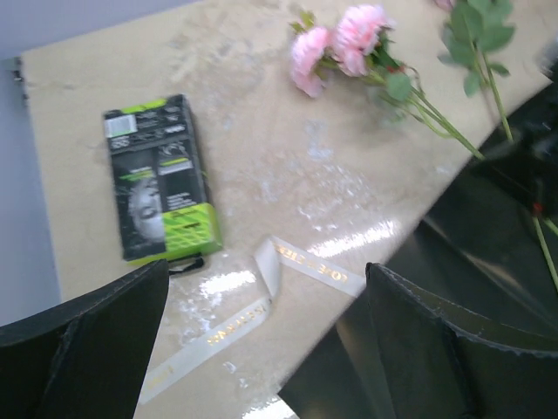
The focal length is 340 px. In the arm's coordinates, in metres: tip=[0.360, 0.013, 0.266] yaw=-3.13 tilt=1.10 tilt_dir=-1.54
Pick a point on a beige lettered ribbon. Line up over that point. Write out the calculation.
Beige lettered ribbon: at (274, 253)
Where the gripper would land: (286, 289)
Error right in the image: about -0.014 m
Error up in the image: about 0.039 m
Image right, in the arm's axes = (cos(yaw), sin(yaw)) = (cos(-3.13), sin(-3.13)) = (-1.000, -0.012)
Image up, in the arm's axes = (-sin(yaw), cos(yaw)) = (0.012, -1.000)
Move = error right * image right + error up * image up = -0.014 * (-1.000, -0.012) + 0.039 * (0.012, -1.000) = (0.014, -0.039) m
New position = tip + move = (0.360, 0.013) + (0.014, -0.039) = (0.374, -0.026) m
Length of the move = sqrt(0.014^2 + (-0.039)^2) = 0.041 m
Lined up to begin with (within 0.02 m)? 0.041 >= 0.02, so no
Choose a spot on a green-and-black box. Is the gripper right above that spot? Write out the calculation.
Green-and-black box: at (167, 217)
Where the gripper would land: (286, 289)
Error right in the image: about -0.124 m
Error up in the image: about 0.073 m
Image right, in the arm's axes = (cos(yaw), sin(yaw)) = (cos(-3.13), sin(-3.13)) = (-1.000, -0.012)
Image up, in the arm's axes = (-sin(yaw), cos(yaw)) = (0.012, -1.000)
Move = error right * image right + error up * image up = -0.124 * (-1.000, -0.012) + 0.073 * (0.012, -1.000) = (0.125, -0.072) m
New position = tip + move = (0.360, 0.013) + (0.125, -0.072) = (0.485, -0.059) m
Length of the move = sqrt(0.125^2 + (-0.072)^2) = 0.144 m
Lined up (within 0.02 m)? 0.144 >= 0.02, so no
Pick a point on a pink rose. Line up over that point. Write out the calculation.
Pink rose: at (310, 44)
Where the gripper would land: (286, 289)
Error right in the image: about 0.033 m
Error up in the image: about 0.291 m
Image right, in the arm's axes = (cos(yaw), sin(yaw)) = (cos(-3.13), sin(-3.13)) = (-1.000, -0.012)
Image up, in the arm's axes = (-sin(yaw), cos(yaw)) = (0.012, -1.000)
Move = error right * image right + error up * image up = 0.033 * (-1.000, -0.012) + 0.291 * (0.012, -1.000) = (-0.030, -0.291) m
New position = tip + move = (0.360, 0.013) + (-0.030, -0.291) = (0.330, -0.278) m
Length of the move = sqrt((-0.030)^2 + (-0.291)^2) = 0.293 m
Lined up to begin with (within 0.02 m)? 0.293 >= 0.02, so no
